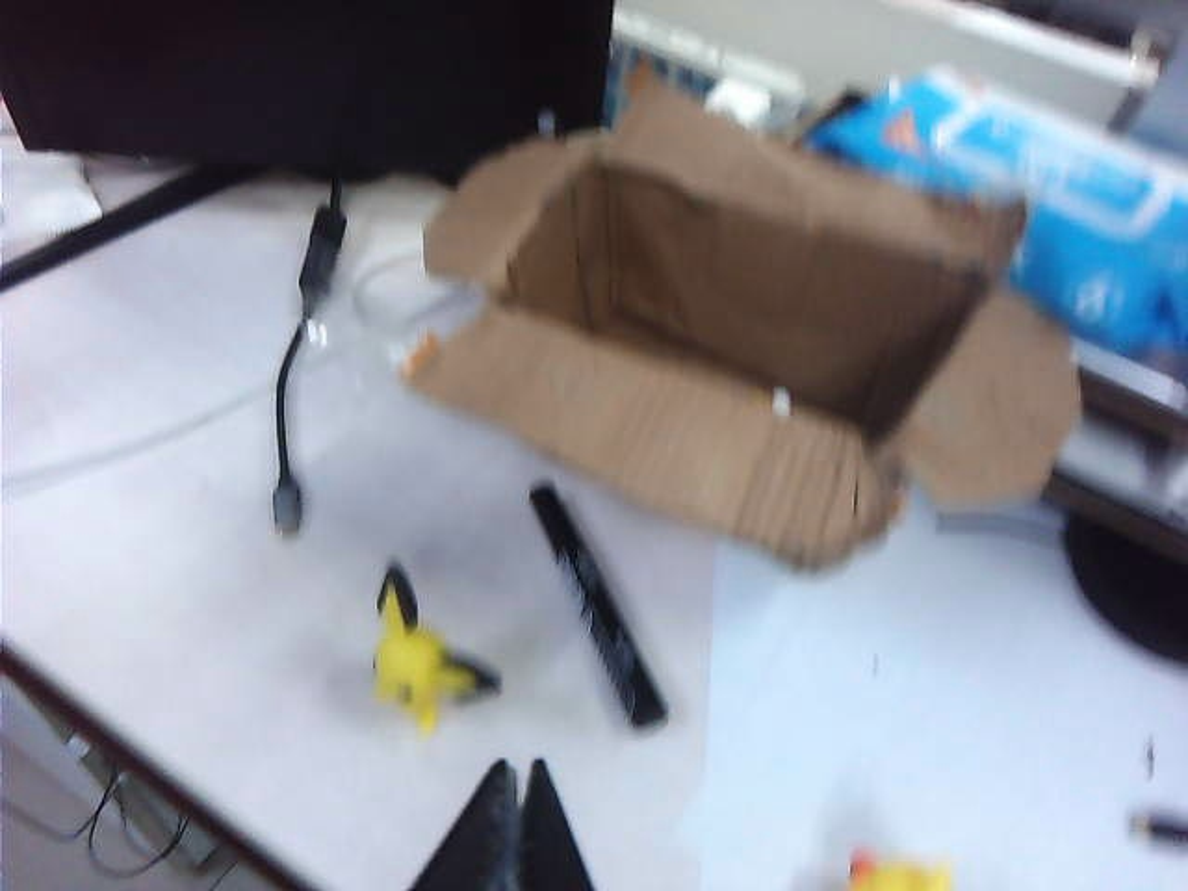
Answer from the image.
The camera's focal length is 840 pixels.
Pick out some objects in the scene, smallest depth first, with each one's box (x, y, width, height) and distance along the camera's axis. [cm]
1. yellow toy figurine: [375, 564, 124, 169]; 33.4 cm
2. black marker: [531, 483, 135, 245]; 37.5 cm
3. blue plastic package: [809, 71, 379, 284]; 39.8 cm
4. cardboard box: [414, 87, 664, 479]; 46.0 cm
5. black monitor: [0, 0, 613, 180]; 51.9 cm
6. black cable: [273, 178, 72, 357]; 56.7 cm

